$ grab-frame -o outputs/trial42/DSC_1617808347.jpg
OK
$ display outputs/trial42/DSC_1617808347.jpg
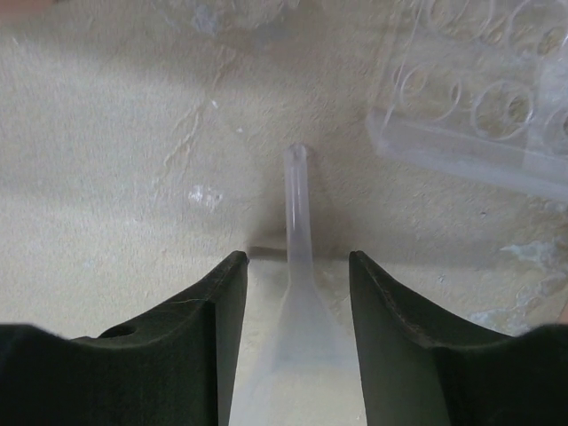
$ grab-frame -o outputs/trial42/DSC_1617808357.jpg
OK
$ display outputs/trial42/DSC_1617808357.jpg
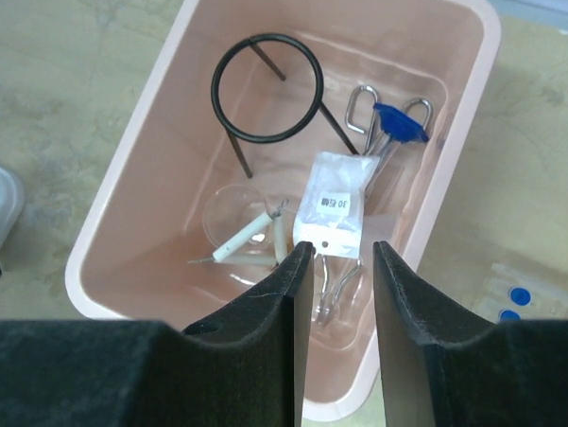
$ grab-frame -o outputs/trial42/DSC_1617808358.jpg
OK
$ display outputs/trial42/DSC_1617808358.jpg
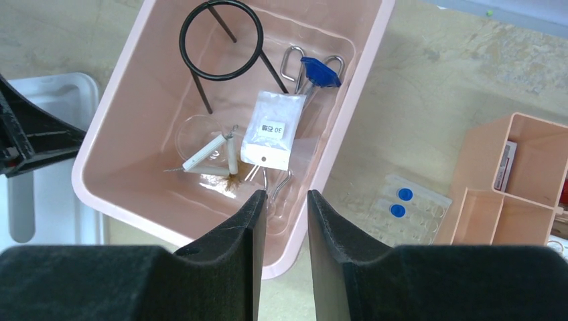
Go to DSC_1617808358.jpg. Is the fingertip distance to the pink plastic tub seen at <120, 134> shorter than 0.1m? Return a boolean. false
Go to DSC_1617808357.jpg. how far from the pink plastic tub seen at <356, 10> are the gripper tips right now 0.237m
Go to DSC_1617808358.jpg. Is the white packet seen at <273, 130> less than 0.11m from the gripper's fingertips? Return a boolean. false
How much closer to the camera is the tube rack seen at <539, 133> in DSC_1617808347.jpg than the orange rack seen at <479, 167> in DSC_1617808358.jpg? 0.190m
